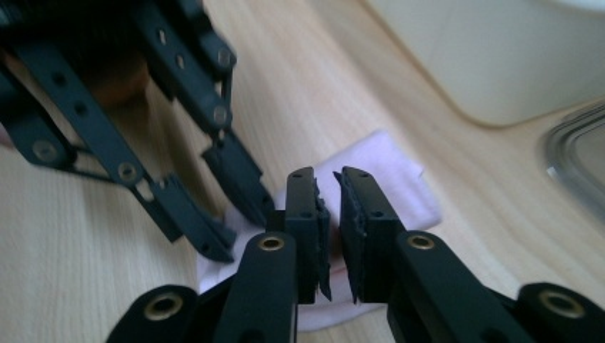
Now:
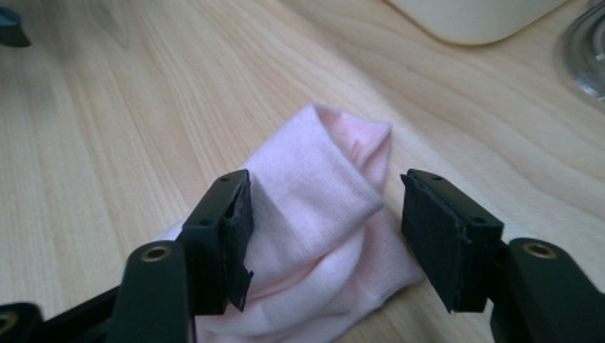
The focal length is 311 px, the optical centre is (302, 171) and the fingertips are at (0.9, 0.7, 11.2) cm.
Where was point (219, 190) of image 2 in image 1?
[299, 186]
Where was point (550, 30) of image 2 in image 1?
[536, 129]
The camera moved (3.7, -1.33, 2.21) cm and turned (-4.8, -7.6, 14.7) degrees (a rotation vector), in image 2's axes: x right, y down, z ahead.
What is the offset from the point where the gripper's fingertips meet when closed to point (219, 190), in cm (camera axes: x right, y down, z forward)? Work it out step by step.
In image 1: (299, 186)
Lens distortion: small
With the camera's turn undone = (299, 186) rotated by (4.8, 7.6, -14.7) degrees = (341, 155)
Parallax in x = 341 - 219 = 122 px
Pixels from centre = 341 - 302 = 39 px
Depth = (focal length · move right - pixels from centre · move ahead) / parallax = (311 · 3.7 - 39 · 2.21) / 122 = (1150.7 - 86.19) / 122 = 1064.51 / 122 = 8.7 cm
Right of the camera = (x - centre x) · depth / focal length = (219 - 302) · 8.7 / 311 = -2.3 cm
Down from the camera = (y - centre y) · depth / focal length = (190 - 171) · 8.7 / 311 = 0.5 cm
Offset = (right, down, depth) - fingertips = (-2.3, 0.5, 8.7) - (0.9, 0.7, 11.2) = (-3.2, -0.2, -2.5) cm
Between the fingers? maybe
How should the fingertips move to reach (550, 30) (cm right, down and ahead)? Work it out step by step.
In image 1: (536, 129)
Lens distortion: small
With the camera's turn undone = (536, 129) rotated by (4.8, 7.6, -14.7) degrees = (589, 23)
Parallax in x = 589 - 550 = 39 px
Pixels from centre = 589 - 302 = 287 px
Depth = (focal length · move right - pixels from centre · move ahead) / parallax = (311 · 3.7 - 287 · 2.21) / 39 = (1150.7 - 634.27) / 39 = 516.43 / 39 = 13.2 cm
Right of the camera = (x - centre x) · depth / focal length = (550 - 302) · 13.2 / 311 = 10.5 cm
Down from the camera = (y - centre y) · depth / focal length = (30 - 171) · 13.2 / 311 = -6.0 cm
Offset = (right, down, depth) - fingertips = (10.5, -6.0, 13.2) - (0.9, 0.7, 11.2) = (9.6, -6.7, 2.0) cm
Between the fingers? no
